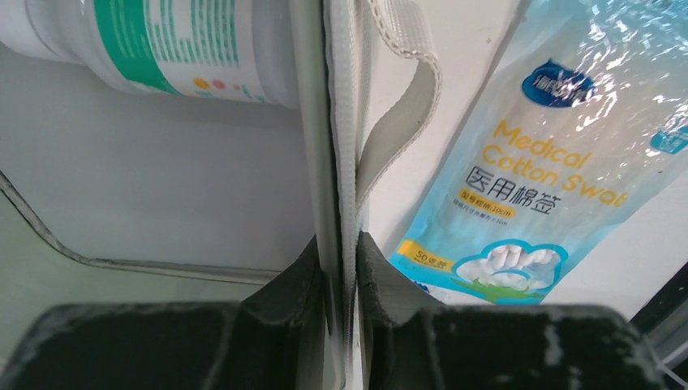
- gripper pushed 0.5in where it points... still short of the white bottle?
a. Yes
b. No
- a
